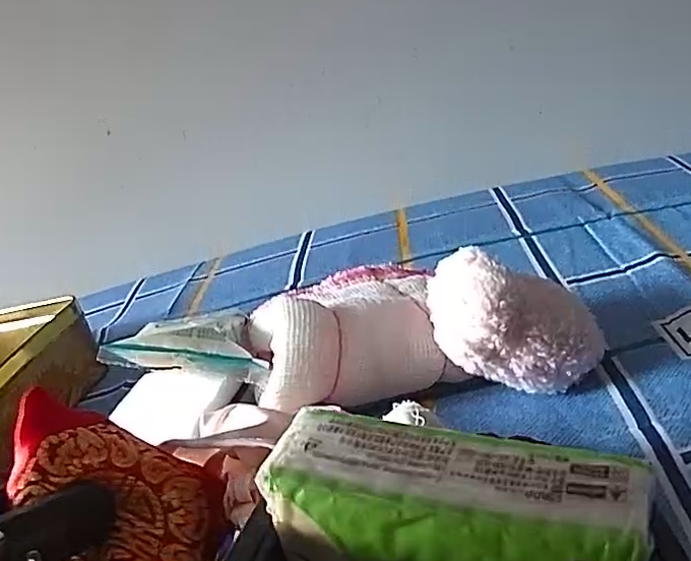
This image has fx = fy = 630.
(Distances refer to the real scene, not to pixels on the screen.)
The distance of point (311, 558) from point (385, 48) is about forty-four centimetres.
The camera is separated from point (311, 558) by ten centimetres.
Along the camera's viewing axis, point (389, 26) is forty-six centimetres out.
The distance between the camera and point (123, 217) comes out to fifty-three centimetres.
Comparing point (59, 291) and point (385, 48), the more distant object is point (59, 291).
